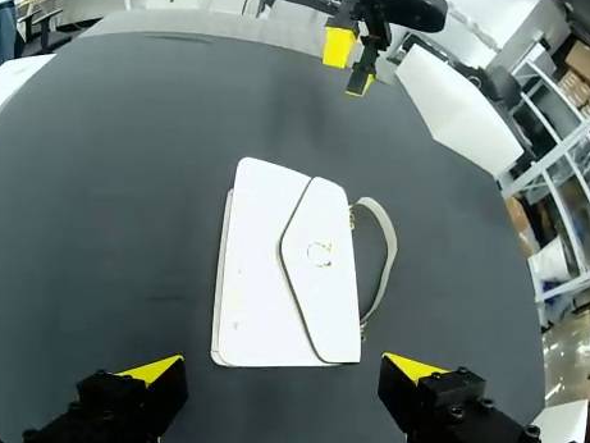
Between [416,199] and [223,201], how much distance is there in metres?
0.327

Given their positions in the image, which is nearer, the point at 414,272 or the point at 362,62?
the point at 362,62

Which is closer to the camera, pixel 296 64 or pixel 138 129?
pixel 138 129

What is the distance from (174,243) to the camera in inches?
10.33

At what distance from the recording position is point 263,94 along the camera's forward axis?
451mm

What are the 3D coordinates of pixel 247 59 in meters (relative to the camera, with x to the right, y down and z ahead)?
(-0.097, -0.360, 0.514)

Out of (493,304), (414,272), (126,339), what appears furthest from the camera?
(493,304)

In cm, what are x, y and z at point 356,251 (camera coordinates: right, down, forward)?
(7.8, 3.7, 33.7)

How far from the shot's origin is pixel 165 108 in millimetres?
361

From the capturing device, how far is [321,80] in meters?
0.558

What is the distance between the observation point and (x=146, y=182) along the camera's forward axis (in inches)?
11.30

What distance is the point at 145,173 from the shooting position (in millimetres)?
293

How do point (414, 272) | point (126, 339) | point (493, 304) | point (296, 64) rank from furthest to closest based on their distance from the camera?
point (296, 64) → point (493, 304) → point (414, 272) → point (126, 339)

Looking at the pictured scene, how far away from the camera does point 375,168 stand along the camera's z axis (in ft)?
1.452

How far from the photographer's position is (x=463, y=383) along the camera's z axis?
0.202ft

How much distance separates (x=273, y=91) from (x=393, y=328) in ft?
1.440

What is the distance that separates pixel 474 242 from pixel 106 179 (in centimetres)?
62.4

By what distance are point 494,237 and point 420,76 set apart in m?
0.511

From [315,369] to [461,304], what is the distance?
278 mm

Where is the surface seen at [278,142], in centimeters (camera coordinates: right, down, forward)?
(-2.4, -11.8, 39.2)

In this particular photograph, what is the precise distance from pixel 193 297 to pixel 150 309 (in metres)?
0.045

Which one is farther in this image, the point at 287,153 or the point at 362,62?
the point at 287,153

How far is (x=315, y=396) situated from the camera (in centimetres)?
22.8
